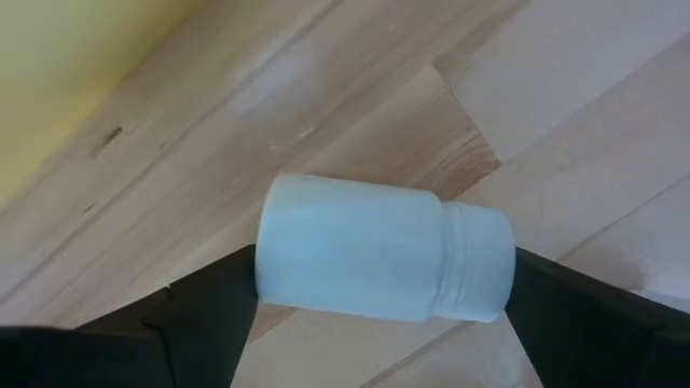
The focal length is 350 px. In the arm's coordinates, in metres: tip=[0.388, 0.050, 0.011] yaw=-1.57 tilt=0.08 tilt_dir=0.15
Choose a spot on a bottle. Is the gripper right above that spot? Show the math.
Bottle: at (383, 264)
Where the gripper would land: (380, 255)
Gap right in the picture ~ -0.001 m
Gap up in the picture ~ 0.005 m (measured parallel to the ground, though from here the point appears below the landing spot)
Picture right, in the arm's axes = (cos(yaw), sin(yaw)) = (cos(-1.57), sin(-1.57)) = (0.001, -1.000)
Picture up, in the arm's axes = (-sin(yaw), cos(yaw)) = (1.000, 0.001)
Move = gap right * picture right + gap up * picture up = -0.001 * (0.001, -1.000) + 0.005 * (1.000, 0.001) = (0.005, 0.001) m
Target = tip + move = (0.388, 0.050) + (0.005, 0.001) = (0.393, 0.051) m
Distance to move = sqrt(0.005**2 + 0.001**2) = 0.005 m
Lined up (within 0.02 m)? 0.005 < 0.02, so yes
